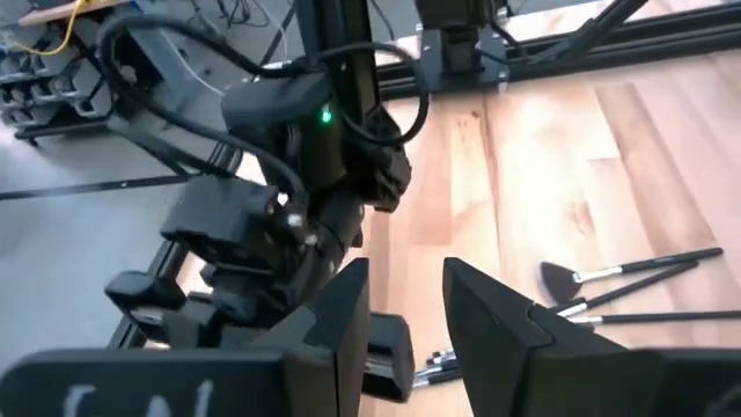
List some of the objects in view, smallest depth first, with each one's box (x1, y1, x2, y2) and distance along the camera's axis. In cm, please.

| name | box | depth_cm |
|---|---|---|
| black makeup brush | [568, 310, 741, 329] | 31.3 |
| black makeup brush | [552, 261, 698, 317] | 32.2 |
| black makeup brush | [540, 248, 724, 303] | 33.8 |

